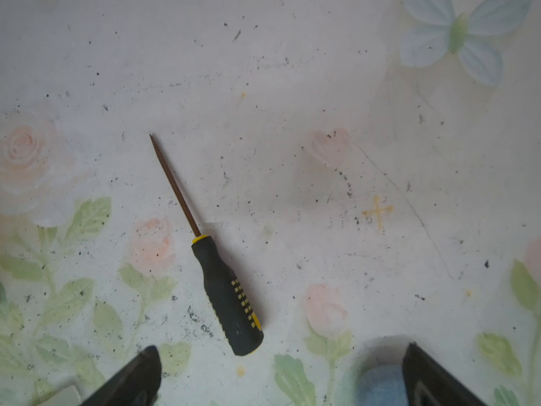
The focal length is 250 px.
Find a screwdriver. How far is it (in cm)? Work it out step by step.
Location: (220, 275)
Edges: (150, 134), (252, 351)
Size in the image = sqrt((252 - 150)^2 + (351 - 134)^2) = 240 px
Real size ≈ 19.1 cm
Depth = focal length * real size / size in the image = 250 * 19.1 / 240 = 19.9 cm
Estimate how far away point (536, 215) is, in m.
0.199
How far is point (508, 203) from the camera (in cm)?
20.1
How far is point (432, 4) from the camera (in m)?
0.208
